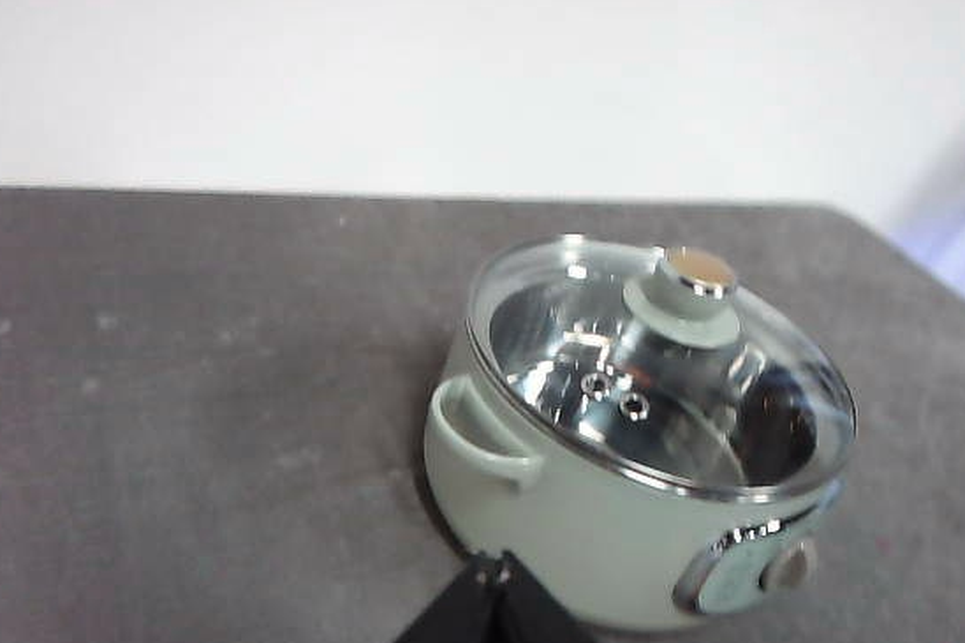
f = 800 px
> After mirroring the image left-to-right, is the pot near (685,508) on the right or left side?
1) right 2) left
2)
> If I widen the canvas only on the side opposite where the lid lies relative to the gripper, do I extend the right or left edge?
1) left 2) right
1)
